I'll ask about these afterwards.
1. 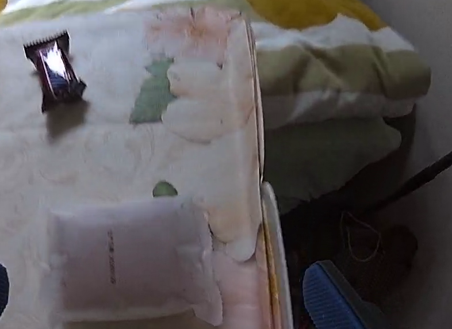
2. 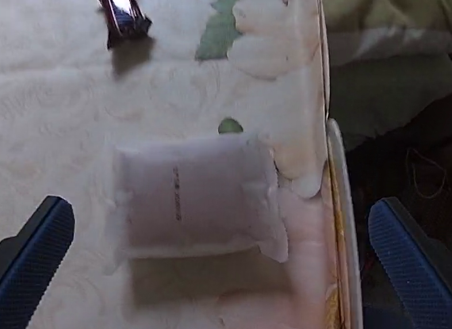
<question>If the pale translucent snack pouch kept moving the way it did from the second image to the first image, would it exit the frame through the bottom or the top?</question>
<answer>the bottom</answer>
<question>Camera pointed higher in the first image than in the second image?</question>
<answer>yes</answer>
